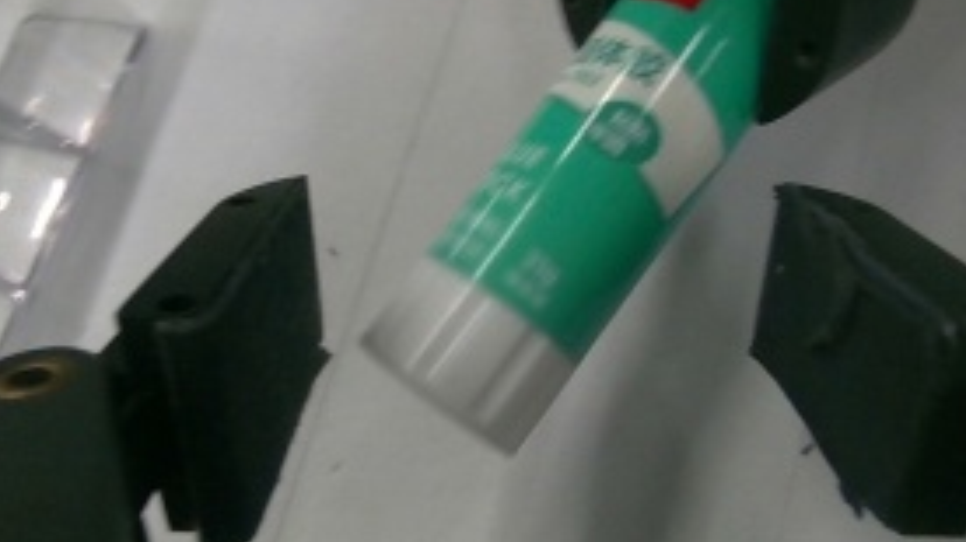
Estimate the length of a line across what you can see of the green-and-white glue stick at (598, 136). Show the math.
Actual span ~ 2.2 cm
Edges: (547, 98), (687, 203)
Span in the image = sqrt((687 - 547)**2 + (203 - 98)**2) = 175 px
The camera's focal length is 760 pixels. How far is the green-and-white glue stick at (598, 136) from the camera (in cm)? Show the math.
Depth = focal length * actual span / span in the image = 760 * 2.2 / 175 = 9.6 cm
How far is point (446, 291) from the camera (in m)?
0.091
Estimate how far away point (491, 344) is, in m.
0.089
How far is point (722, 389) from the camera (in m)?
0.132
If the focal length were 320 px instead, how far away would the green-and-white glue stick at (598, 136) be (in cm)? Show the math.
Depth = focal length * actual span / span in the image = 320 * 2.2 / 175 = 4.0 cm
